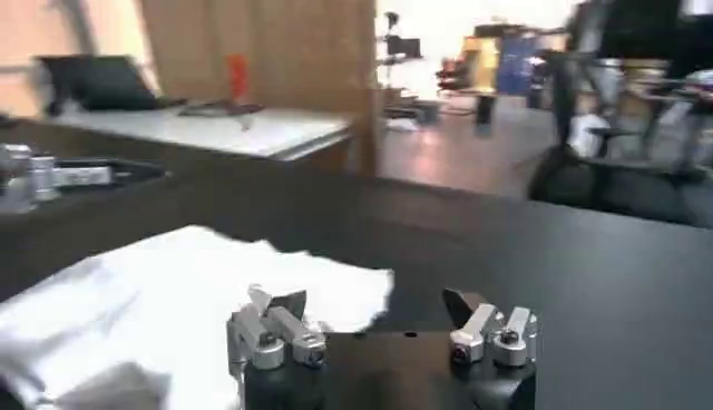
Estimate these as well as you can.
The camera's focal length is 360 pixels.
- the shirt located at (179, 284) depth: 13 in
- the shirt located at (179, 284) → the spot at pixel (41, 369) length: 4 in
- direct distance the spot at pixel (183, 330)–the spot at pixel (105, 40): 147 in
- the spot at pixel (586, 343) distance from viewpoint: 12 in
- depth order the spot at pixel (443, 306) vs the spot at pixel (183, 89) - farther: the spot at pixel (183, 89)
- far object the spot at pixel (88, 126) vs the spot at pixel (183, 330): the spot at pixel (88, 126)
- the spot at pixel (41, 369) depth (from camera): 10 in
